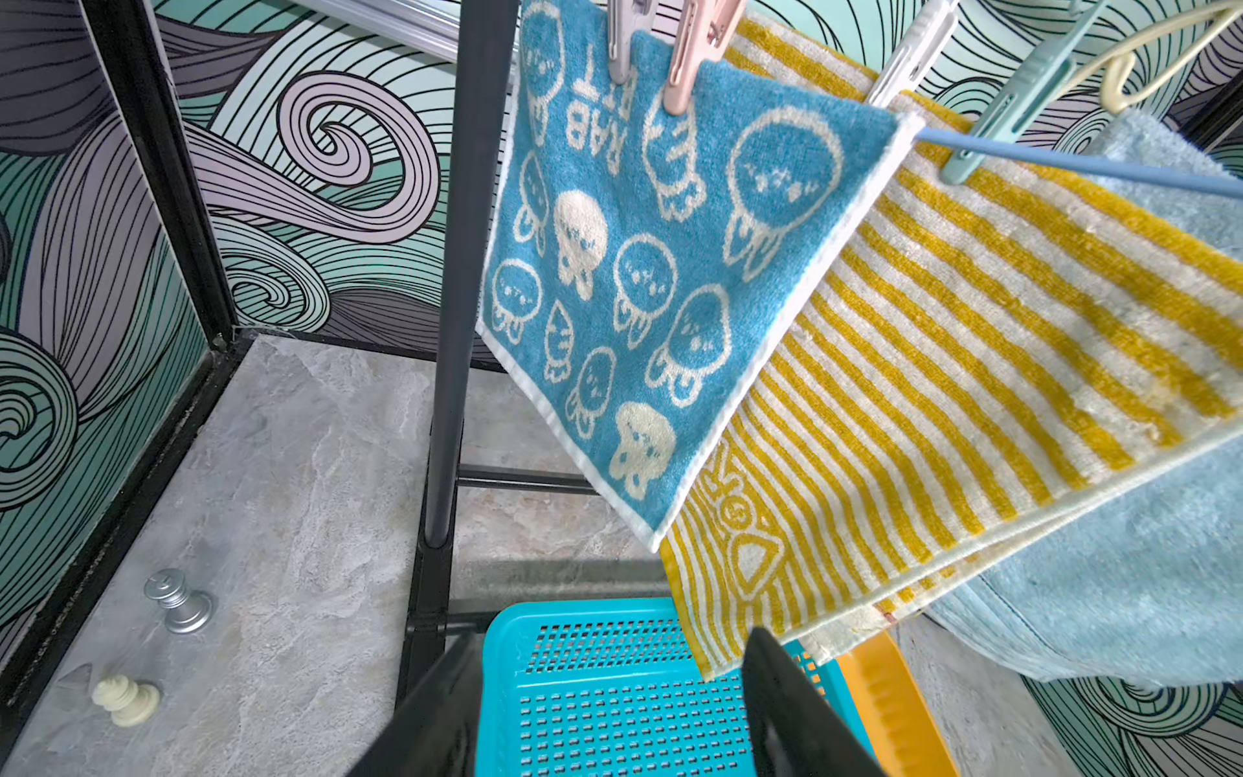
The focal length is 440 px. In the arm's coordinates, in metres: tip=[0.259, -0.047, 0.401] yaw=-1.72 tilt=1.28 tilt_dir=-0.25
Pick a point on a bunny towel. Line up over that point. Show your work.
Bunny towel: at (639, 269)
Going straight down, the gripper lands: below the image
Error right in the image ≈ 0.023 m
Error up in the image ≈ 0.200 m
Image right, in the arm's axes = (cos(yaw), sin(yaw)) = (cos(-1.72), sin(-1.72)) = (-0.149, -0.989)
Image up, in the arm's axes = (-sin(yaw), cos(yaw)) = (0.989, -0.149)
Move = error right * image right + error up * image up = 0.023 * (-0.149, -0.989) + 0.200 * (0.989, -0.149) = (0.194, -0.053) m
New position = tip + move = (0.259, -0.047) + (0.194, -0.053) = (0.453, -0.100) m
Length of the move = sqrt(0.194^2 + (-0.053)^2) = 0.201 m
Lined up already (within 0.02 m)? 0.201 >= 0.02, so no
